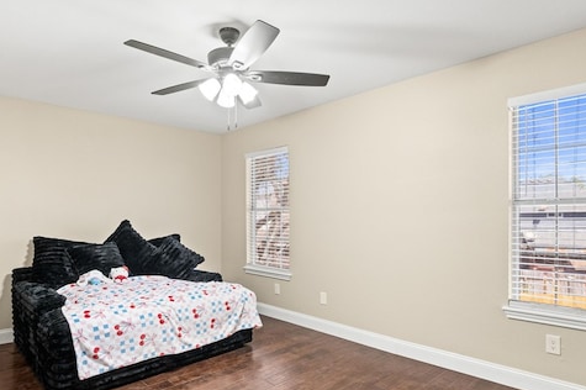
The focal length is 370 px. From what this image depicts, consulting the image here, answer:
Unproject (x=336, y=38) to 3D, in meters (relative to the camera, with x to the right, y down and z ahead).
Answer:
(0.29, -1.08, 2.70)

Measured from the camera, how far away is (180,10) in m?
2.29

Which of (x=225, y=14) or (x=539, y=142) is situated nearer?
(x=225, y=14)

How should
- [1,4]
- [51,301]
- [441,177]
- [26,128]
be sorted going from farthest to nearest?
[26,128] > [441,177] > [51,301] > [1,4]

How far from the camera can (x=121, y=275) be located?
378cm

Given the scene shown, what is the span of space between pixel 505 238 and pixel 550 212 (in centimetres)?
34

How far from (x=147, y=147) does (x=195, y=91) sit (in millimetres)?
1501

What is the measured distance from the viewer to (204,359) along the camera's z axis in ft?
10.6

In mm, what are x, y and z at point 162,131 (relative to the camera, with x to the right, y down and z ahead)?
(-1768, -846, 5022)

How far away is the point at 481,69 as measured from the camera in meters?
3.10

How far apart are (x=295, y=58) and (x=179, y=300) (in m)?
2.21

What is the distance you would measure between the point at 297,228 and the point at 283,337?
1.26m

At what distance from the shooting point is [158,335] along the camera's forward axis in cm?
288

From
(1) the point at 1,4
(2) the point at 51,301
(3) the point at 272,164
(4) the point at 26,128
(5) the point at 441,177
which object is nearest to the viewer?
(1) the point at 1,4

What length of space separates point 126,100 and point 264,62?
180 cm

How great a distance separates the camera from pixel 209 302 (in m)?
3.29

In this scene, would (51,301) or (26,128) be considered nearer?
(51,301)

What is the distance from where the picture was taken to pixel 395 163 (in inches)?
142

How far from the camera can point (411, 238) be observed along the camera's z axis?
3434 mm

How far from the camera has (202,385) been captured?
2719mm

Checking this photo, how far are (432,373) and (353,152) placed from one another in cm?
216

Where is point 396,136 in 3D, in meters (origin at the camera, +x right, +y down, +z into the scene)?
(0.96, -0.54, 3.60)

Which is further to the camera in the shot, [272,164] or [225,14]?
[272,164]
